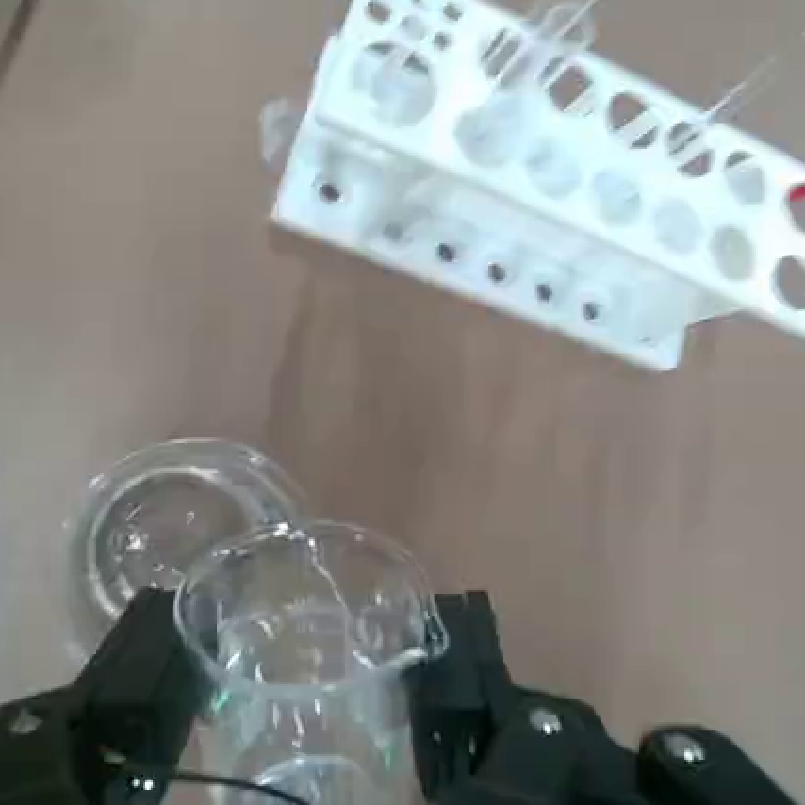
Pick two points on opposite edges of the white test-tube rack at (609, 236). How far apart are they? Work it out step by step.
Physical span ≈ 12.1 cm
Edges: (525, 319), (621, 69)
Span in pixels = √((621 - 525)² + (319 - 69)²) = 268 px
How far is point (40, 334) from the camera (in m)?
0.298
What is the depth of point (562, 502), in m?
0.357
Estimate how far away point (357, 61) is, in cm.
24.8
